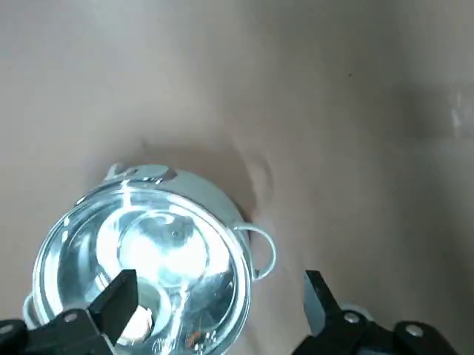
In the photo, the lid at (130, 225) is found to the left of the gripper.
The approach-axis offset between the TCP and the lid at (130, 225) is 0.24 metres.
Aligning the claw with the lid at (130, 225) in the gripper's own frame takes 0.15 metres left and 0.04 metres down.
